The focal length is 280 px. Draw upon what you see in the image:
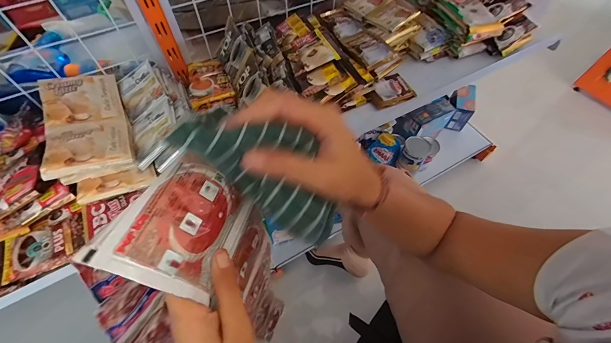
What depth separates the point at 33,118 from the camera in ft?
1.576

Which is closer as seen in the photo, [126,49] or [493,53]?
[493,53]

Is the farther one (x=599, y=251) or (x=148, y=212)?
(x=599, y=251)

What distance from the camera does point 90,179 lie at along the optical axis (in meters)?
0.440

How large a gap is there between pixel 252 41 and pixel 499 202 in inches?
55.50

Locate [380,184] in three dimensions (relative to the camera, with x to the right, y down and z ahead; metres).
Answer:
(0.066, 0.011, 0.247)

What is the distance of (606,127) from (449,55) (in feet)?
3.327

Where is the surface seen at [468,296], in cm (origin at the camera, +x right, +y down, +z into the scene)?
(22.9, 17.6, 39.5)

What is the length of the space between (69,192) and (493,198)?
1.607 m

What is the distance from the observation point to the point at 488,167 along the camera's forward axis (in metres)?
1.305

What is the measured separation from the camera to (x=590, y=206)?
123.6 centimetres

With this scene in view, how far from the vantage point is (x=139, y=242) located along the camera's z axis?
166 mm

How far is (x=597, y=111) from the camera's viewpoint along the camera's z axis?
3.830ft

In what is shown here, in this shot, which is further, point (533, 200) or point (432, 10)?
point (533, 200)

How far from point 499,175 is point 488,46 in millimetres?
891

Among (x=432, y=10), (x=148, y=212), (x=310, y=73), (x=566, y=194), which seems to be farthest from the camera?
(x=566, y=194)

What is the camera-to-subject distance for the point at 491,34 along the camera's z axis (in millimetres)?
598

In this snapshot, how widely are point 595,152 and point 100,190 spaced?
1685 millimetres

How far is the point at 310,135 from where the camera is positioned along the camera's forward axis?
0.205 meters

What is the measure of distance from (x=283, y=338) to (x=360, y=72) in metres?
1.174

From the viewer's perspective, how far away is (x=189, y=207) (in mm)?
192

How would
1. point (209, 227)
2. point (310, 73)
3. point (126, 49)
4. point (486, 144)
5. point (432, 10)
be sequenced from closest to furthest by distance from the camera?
1. point (209, 227)
2. point (310, 73)
3. point (432, 10)
4. point (126, 49)
5. point (486, 144)

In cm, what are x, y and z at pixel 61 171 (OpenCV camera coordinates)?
(-34.9, 0.0, 40.0)
